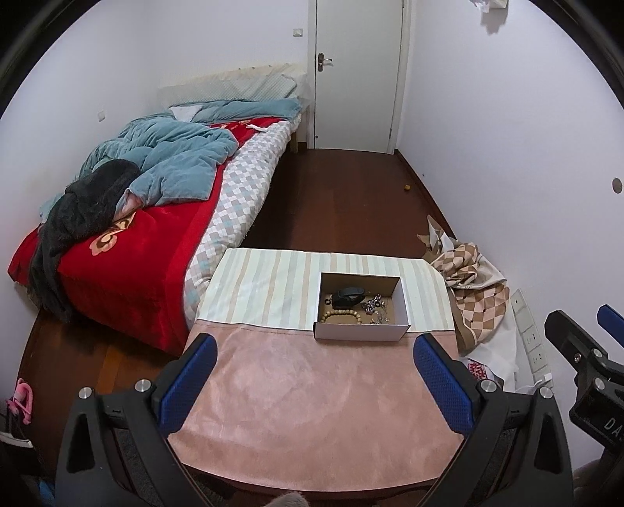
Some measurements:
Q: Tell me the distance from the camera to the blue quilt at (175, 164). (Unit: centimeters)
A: Somewhere near 71.6 cm.
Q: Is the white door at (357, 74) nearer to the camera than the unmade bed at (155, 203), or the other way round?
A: Should be the unmade bed.
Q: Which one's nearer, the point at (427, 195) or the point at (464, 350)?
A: the point at (464, 350)
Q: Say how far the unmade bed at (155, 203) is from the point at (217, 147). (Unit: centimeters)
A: Roughly 33.6 cm.
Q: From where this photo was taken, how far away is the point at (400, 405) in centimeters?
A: I'd say 35.8 cm.
